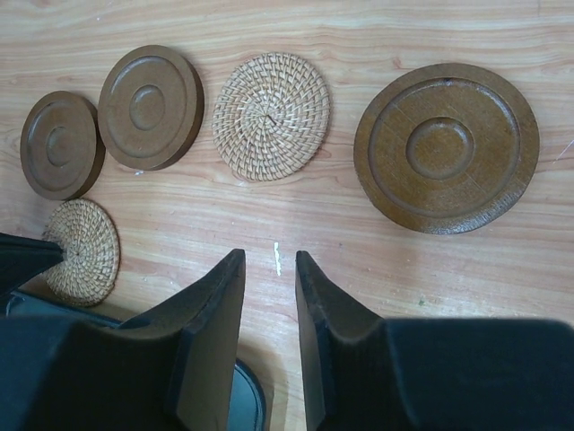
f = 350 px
Which border of the image, left or right, is farther from the dark wood coaster near <63, 152>?
Answer:
right
Which side, left or right, should the arm veer to deliberately nudge the brown coaster near <150, 109>?
Answer:
left
